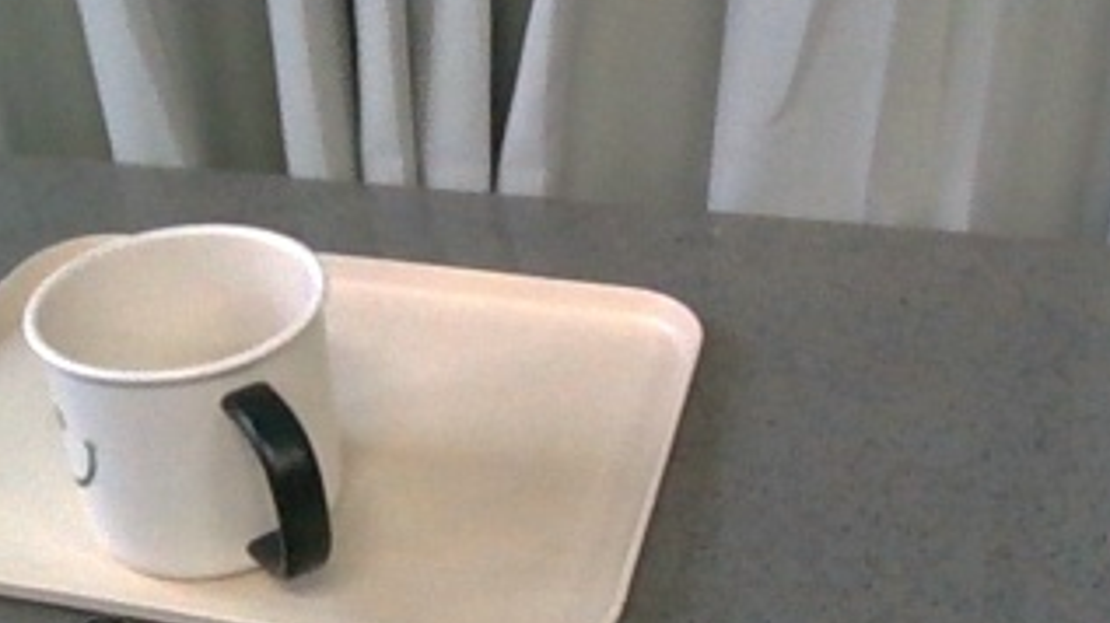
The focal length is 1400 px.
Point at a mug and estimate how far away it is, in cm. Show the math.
Pixel: (176, 337)
Opposite edges: (168, 227), (199, 576)
Span in the image = √((199 - 168)² + (576 - 227)²) = 350 px
True span ≈ 12.2 cm
Depth = focal length × true span / span in the image = 1400 × 12.2 / 350 = 48.8 cm
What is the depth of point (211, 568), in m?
0.465
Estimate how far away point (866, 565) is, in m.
0.470
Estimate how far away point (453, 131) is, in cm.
70.3
